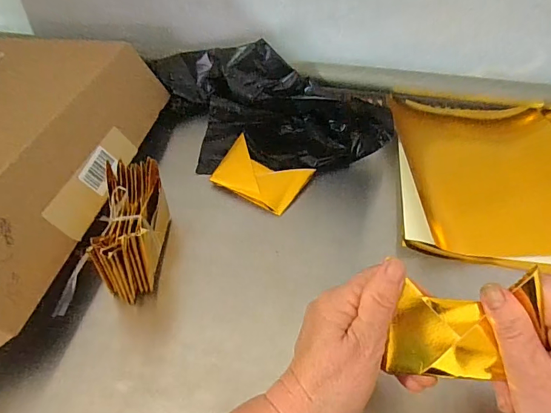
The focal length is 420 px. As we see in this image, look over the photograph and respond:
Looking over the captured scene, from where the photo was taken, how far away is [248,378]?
0.326 meters

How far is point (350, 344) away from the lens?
254mm

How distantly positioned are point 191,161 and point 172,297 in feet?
0.598

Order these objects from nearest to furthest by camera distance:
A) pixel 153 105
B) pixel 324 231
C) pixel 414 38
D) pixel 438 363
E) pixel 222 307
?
pixel 438 363 < pixel 222 307 < pixel 324 231 < pixel 153 105 < pixel 414 38

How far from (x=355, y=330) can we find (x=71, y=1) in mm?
620

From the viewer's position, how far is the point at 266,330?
353 mm

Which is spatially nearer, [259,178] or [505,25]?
[259,178]

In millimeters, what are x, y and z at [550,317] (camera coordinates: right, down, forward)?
(165, 66, 246)

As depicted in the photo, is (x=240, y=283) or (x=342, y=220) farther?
(x=342, y=220)

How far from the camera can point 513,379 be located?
243mm

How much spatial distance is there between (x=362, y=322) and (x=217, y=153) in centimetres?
31.4

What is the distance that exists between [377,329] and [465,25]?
0.473 meters

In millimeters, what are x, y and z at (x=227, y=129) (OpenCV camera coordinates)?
(-61, -98, 536)

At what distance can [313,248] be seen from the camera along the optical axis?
16.55 inches

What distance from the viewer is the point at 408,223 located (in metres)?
0.410

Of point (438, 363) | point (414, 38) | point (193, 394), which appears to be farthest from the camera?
point (414, 38)

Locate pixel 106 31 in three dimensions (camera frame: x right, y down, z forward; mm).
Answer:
(-252, -261, 631)

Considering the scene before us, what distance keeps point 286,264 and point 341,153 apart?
0.165 meters

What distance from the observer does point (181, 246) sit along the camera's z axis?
0.427 meters

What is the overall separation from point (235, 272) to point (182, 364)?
3.77 inches

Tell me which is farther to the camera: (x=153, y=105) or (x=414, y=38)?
(x=414, y=38)

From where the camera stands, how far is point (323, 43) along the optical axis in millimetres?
593

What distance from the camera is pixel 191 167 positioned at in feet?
1.644
